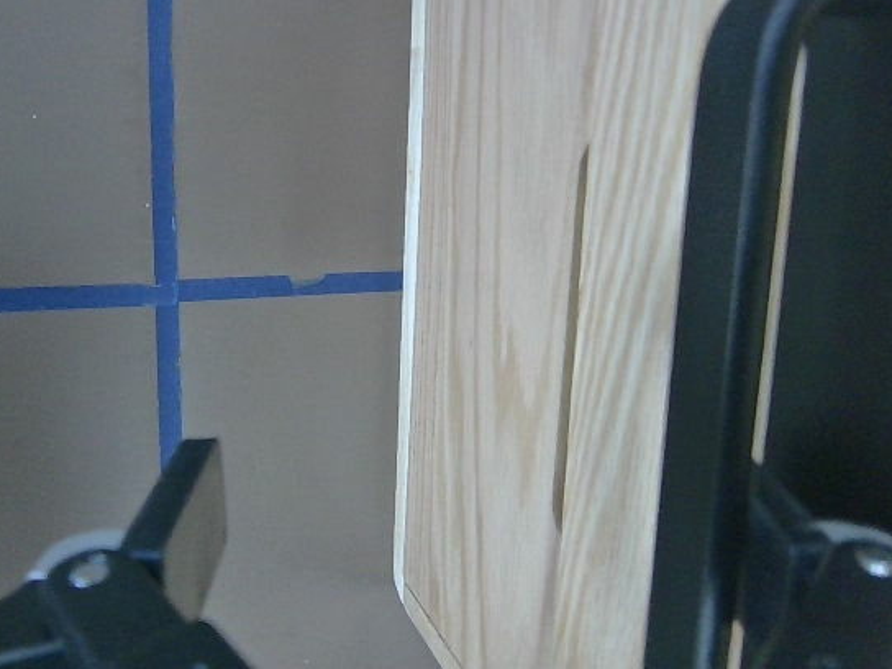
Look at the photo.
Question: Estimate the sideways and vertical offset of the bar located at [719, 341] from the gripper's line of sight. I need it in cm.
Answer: The move is 4.0 cm right and 3.6 cm up.

